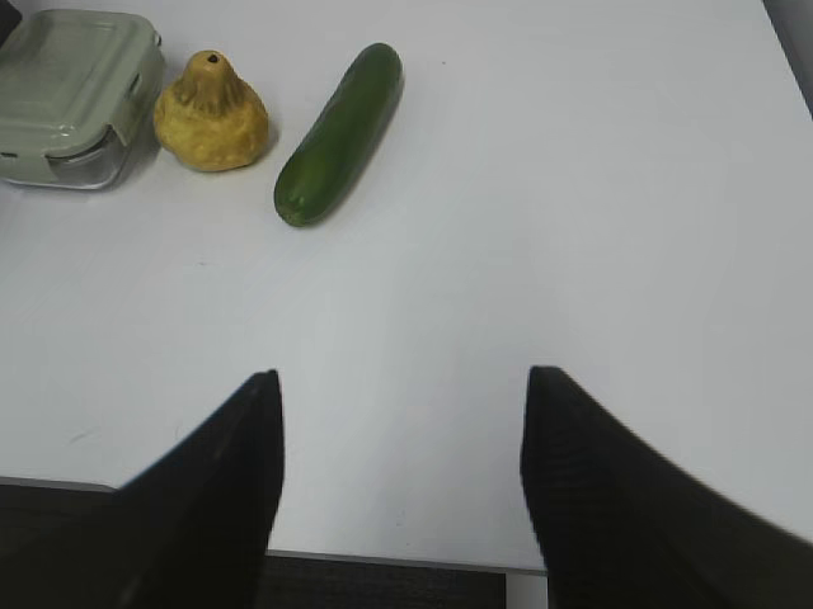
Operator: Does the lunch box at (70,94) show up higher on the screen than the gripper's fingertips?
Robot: Yes.
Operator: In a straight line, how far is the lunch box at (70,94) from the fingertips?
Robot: I'd put it at 37.5 cm.
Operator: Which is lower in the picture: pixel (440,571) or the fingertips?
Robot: Pixel (440,571) is lower in the picture.
